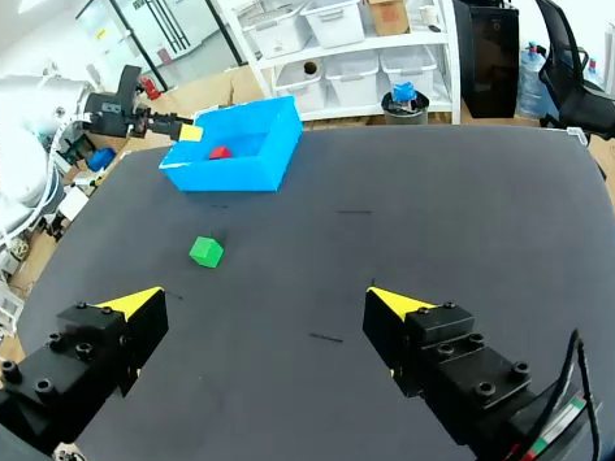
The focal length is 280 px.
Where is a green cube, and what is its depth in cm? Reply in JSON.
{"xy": [207, 251], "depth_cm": 35.0}
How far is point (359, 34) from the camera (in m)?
1.117
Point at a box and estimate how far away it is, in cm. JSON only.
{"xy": [258, 169], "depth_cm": 38.9}
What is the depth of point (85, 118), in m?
0.316
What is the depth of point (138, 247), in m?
0.456
